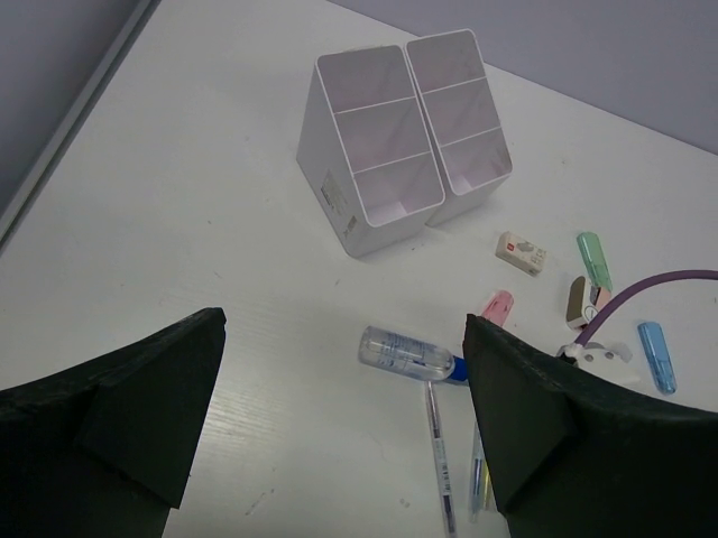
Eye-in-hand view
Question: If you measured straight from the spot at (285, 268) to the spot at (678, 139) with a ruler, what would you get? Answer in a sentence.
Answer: Measured point to point, the spot at (285, 268) and the spot at (678, 139) are 0.713m apart.

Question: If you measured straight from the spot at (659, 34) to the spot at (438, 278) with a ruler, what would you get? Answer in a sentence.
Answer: Measured point to point, the spot at (659, 34) and the spot at (438, 278) are 0.471m apart.

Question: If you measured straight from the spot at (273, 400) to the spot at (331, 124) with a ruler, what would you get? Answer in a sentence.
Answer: Measured point to point, the spot at (273, 400) and the spot at (331, 124) are 0.249m apart.

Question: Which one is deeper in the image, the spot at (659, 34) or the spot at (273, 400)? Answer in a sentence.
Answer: Ranking the spot at (273, 400) and the spot at (659, 34) by depth, the farther comes out as the spot at (659, 34).

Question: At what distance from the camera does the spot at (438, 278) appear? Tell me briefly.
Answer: The spot at (438, 278) lies at roughly 0.484m from the camera.

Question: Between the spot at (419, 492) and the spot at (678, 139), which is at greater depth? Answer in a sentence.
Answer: Of the spot at (419, 492) and the spot at (678, 139), the one sitting further away is the spot at (678, 139).

